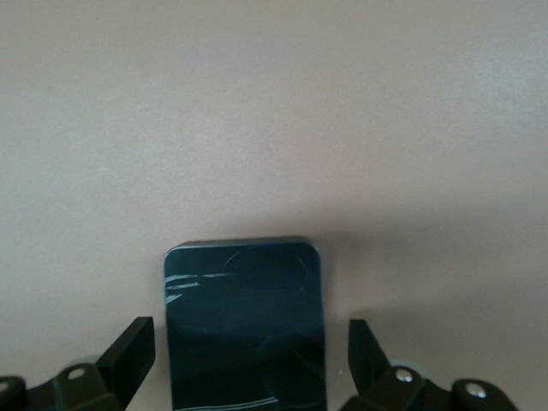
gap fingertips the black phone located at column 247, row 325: 0.01 m
